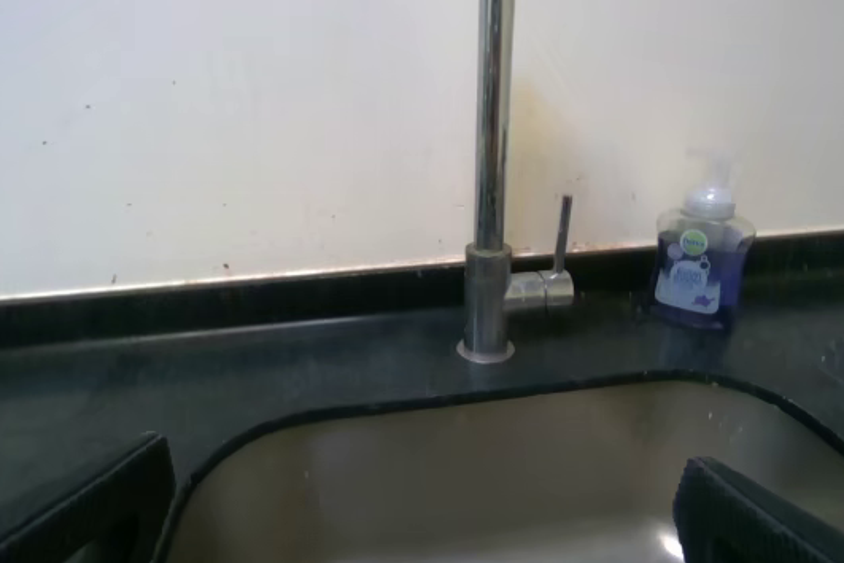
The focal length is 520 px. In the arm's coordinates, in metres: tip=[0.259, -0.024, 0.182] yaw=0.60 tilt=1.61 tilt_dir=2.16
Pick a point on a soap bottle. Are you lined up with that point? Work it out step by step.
Soap bottle: at (706, 236)
Where the gripper would land, going straight down: below the picture
Offset right in the picture: about 0.232 m
Offset up in the picture: about 0.351 m
Picture right, in the arm's axes = (cos(yaw), sin(yaw)) = (cos(0.60), sin(0.60)) = (0.825, 0.565)
Picture up, in the arm's axes = (-sin(yaw), cos(yaw)) = (-0.565, 0.825)
Move = offset right * picture right + offset up * picture up = 0.232 * (0.825, 0.565) + 0.351 * (-0.565, 0.825) = (-0.007, 0.421) m
Target = tip + move = (0.259, -0.024) + (-0.007, 0.421) = (0.252, 0.397) m
Length of the move = sqrt((-0.007)^2 + 0.421^2) = 0.421 m
Lined up (within 0.02 m)? 0.421 >= 0.02, so no
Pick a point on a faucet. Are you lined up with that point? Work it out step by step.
Faucet: at (501, 293)
Where the gripper would land, going straight down: below the picture
Offset right in the picture: about 0.049 m
Offset up in the picture: about 0.296 m
Picture right, in the arm's axes = (cos(yaw), sin(yaw)) = (cos(0.60), sin(0.60)) = (0.825, 0.565)
Picture up, in the arm's axes = (-sin(yaw), cos(yaw)) = (-0.565, 0.825)
Move = offset right * picture right + offset up * picture up = 0.049 * (0.825, 0.565) + 0.296 * (-0.565, 0.825) = (-0.127, 0.272) m
Target = tip + move = (0.259, -0.024) + (-0.127, 0.272) = (0.132, 0.248) m
Length of the move = sqrt((-0.127)^2 + 0.272^2) = 0.300 m
Lined up (within 0.02 m)? 0.300 >= 0.02, so no
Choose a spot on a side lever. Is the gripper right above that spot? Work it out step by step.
Side lever: at (541, 288)
Where the gripper would land, going straight down: below the picture
Offset right in the picture: about 0.083 m
Offset up in the picture: about 0.315 m
Picture right, in the arm's axes = (cos(yaw), sin(yaw)) = (cos(0.60), sin(0.60)) = (0.825, 0.565)
Picture up, in the arm's axes = (-sin(yaw), cos(yaw)) = (-0.565, 0.825)
Move = offset right * picture right + offset up * picture up = 0.083 * (0.825, 0.565) + 0.315 * (-0.565, 0.825) = (-0.110, 0.307) m
Target = tip + move = (0.259, -0.024) + (-0.110, 0.307) = (0.149, 0.283) m
Length of the move = sqrt((-0.110)^2 + 0.307^2) = 0.326 m
Lined up (within 0.02 m)? 0.326 >= 0.02, so no
